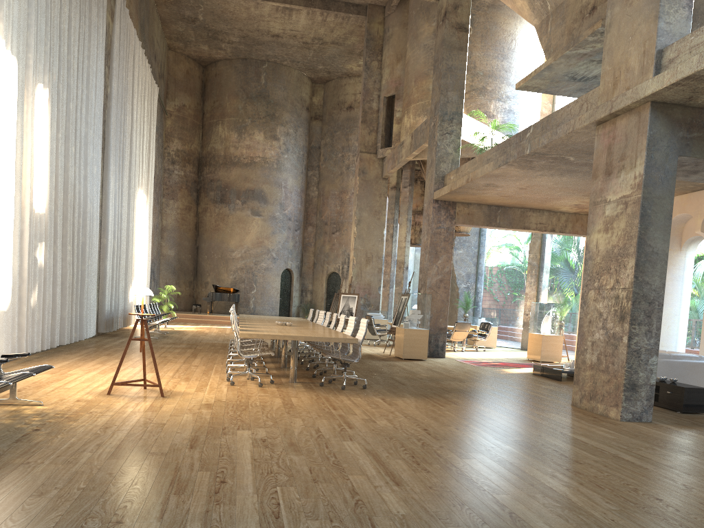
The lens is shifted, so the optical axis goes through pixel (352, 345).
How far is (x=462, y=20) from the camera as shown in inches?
568

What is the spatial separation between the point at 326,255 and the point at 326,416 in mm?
22771

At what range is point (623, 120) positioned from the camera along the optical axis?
7656mm

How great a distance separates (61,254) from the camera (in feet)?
37.0

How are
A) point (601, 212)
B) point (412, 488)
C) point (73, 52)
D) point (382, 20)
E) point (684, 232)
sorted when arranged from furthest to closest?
1. point (382, 20)
2. point (684, 232)
3. point (73, 52)
4. point (601, 212)
5. point (412, 488)

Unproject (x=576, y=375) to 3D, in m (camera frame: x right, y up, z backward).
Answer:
(3.14, -0.41, -8.44)

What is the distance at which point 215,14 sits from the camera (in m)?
22.4

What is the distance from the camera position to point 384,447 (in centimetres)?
531

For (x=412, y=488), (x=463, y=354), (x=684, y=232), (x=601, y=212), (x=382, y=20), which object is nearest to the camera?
(x=412, y=488)

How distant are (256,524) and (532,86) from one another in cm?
1265

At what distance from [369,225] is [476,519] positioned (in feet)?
60.9

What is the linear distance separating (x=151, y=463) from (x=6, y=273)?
19.3 feet

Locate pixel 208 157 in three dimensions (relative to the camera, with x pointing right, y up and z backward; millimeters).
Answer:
(-6506, 8560, -27421)

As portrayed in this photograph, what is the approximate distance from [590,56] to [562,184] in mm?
2367

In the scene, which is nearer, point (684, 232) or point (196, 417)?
point (196, 417)

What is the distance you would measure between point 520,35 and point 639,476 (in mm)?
16517

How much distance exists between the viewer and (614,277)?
25.3 ft

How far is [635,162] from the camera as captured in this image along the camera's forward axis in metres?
7.39

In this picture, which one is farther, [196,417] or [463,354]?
[463,354]

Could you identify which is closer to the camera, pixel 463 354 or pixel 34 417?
pixel 34 417

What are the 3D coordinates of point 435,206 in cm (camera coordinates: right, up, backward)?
(203, 338, -1469)

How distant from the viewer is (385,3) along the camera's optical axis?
2084cm

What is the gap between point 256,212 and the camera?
27.0 meters
